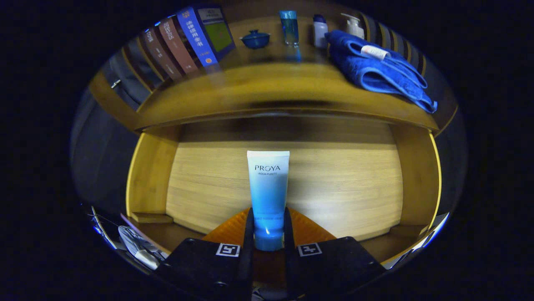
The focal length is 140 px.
Between the open drawer and the tube, the one that lies farther from the camera is the open drawer.
The tube has a width of 3.3 cm.
The wooden countertop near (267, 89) sits 13.8 cm from the camera.
The segment joining the tube near (268, 190) and the open drawer near (339, 184) has a length of 13.9 cm.
